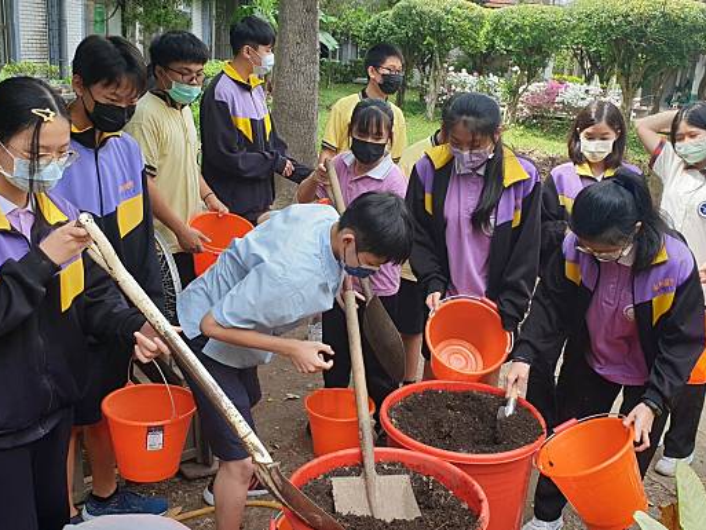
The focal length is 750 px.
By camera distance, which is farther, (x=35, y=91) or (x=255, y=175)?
(x=255, y=175)

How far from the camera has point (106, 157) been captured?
105 inches

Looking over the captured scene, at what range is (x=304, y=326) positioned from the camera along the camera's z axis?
17.9ft

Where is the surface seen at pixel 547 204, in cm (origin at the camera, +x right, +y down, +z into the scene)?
(97, -30, 377)

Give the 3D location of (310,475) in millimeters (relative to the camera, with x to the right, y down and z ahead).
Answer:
(-131, 647, 2301)

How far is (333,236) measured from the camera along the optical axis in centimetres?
224

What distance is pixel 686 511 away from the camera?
1.39 m

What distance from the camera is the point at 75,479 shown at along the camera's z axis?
3.05 metres

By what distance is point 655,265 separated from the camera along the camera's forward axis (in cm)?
251

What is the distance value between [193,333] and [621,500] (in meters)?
1.42

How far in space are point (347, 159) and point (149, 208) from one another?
44.7 inches

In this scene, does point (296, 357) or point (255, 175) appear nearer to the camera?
point (296, 357)

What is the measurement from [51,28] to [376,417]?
984 centimetres

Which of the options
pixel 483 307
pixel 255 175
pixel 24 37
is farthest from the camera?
pixel 24 37

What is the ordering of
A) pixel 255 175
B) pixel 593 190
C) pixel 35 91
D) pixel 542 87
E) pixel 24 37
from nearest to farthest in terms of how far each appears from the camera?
1. pixel 35 91
2. pixel 593 190
3. pixel 255 175
4. pixel 24 37
5. pixel 542 87

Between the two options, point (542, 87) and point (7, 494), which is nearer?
point (7, 494)

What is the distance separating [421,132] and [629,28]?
528cm

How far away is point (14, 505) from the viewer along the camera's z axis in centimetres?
199

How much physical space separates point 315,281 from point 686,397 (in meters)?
2.26

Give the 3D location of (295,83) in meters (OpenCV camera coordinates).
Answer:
(-0.52, -1.64, 6.76)

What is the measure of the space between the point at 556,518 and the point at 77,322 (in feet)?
6.65

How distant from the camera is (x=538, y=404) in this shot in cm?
318

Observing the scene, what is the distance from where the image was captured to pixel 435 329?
3091mm
